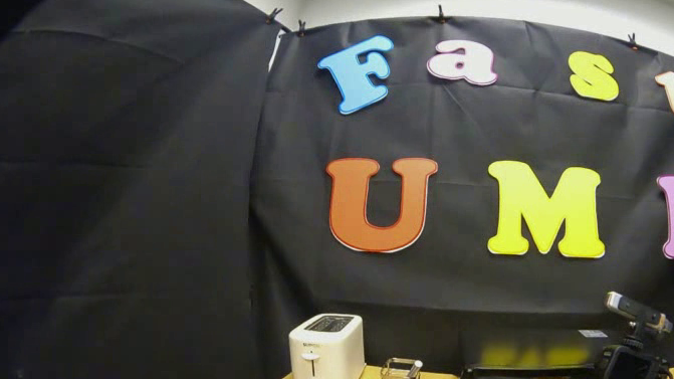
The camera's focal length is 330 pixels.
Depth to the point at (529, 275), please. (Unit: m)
Around 0.705 m.
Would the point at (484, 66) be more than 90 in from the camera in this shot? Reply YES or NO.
NO
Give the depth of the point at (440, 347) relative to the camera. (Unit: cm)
71.7 cm or so.
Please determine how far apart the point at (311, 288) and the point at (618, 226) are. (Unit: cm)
91.6 cm
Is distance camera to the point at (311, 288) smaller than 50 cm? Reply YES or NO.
NO
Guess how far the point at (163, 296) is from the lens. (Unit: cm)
About 67.2 cm from the camera.
